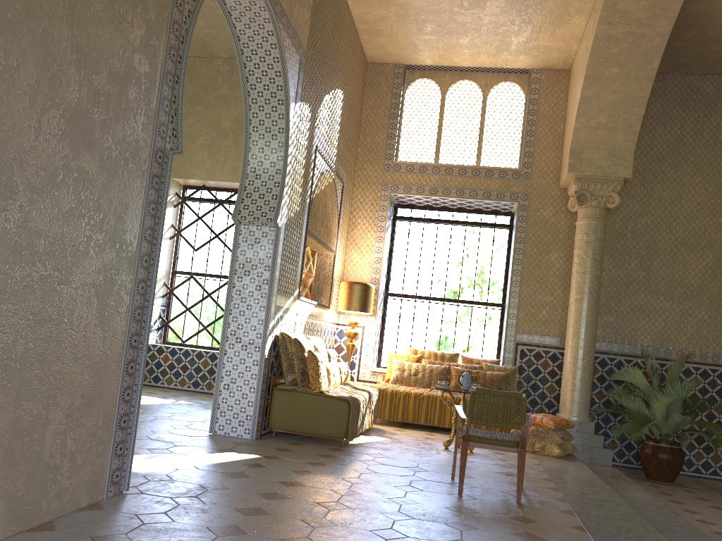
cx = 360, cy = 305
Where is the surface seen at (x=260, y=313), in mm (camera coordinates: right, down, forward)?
(-1463, 124, 9093)

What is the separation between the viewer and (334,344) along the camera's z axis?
45.6 ft

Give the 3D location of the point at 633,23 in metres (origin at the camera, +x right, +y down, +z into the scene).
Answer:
(4.55, -4.71, 10.43)

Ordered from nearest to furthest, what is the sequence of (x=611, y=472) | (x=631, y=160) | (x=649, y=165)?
(x=611, y=472)
(x=631, y=160)
(x=649, y=165)

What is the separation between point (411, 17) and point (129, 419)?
9866mm

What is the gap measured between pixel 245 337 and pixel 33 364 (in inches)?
193

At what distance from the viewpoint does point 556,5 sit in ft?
36.9

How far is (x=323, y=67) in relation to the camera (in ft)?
34.9

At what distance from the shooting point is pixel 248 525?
16.5 ft

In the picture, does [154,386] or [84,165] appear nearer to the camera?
[84,165]

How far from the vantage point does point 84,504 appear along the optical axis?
5.00m

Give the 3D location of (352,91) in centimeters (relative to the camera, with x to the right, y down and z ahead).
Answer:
(-17, -450, 1311)

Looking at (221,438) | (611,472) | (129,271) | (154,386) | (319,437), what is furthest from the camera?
(154,386)

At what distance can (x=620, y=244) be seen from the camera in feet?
43.1

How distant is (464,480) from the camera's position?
25.6 ft

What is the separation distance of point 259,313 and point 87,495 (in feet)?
14.3

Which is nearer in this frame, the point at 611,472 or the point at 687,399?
the point at 611,472

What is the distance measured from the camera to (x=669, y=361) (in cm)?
1280

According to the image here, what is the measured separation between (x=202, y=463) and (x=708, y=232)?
11166 millimetres

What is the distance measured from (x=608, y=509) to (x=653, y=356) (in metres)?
5.79

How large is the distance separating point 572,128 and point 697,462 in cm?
716

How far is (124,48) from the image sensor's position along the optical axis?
4906 millimetres

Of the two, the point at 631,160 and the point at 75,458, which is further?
the point at 631,160
